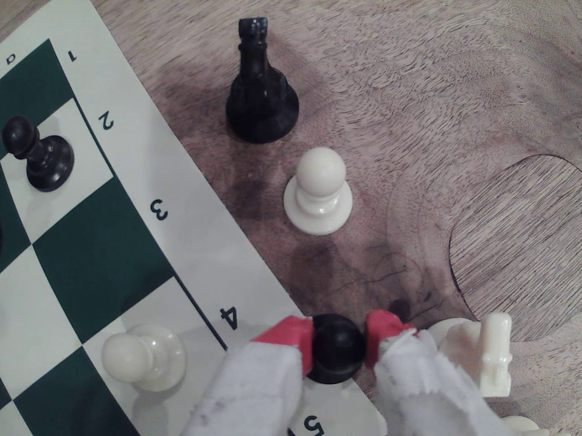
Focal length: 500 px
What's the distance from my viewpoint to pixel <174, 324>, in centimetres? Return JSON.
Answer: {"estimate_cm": 13.1}
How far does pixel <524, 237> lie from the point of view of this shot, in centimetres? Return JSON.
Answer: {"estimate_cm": 13.5}
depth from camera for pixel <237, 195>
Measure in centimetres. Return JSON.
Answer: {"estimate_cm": 14.1}
